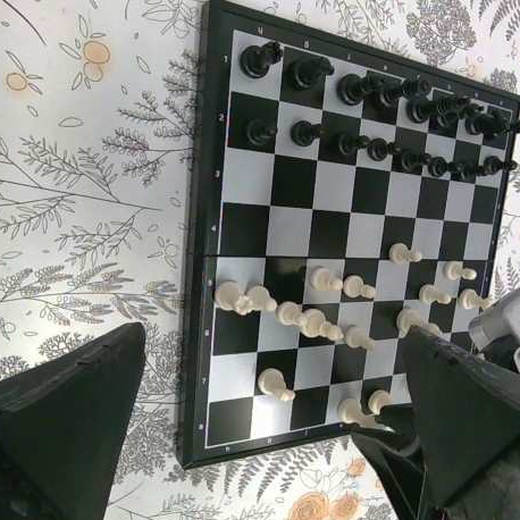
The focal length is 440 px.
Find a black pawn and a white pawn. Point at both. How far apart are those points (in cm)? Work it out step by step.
Black pawn: at (303, 133), depth ≈ 27.5 cm
White pawn: at (270, 383), depth ≈ 29.6 cm
Difference in the image plane ≈ 16.2 cm
Depth difference = 29.6 - 27.5 = 2.1 cm
Total distance = √(difference in the image plane² + depth difference²) = √(16.2² + 2.1²) = 16.3 cm
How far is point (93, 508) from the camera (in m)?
0.109
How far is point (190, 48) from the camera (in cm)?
25.3
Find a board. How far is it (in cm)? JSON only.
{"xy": [281, 209], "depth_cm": 28.3}
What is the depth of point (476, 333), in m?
0.185
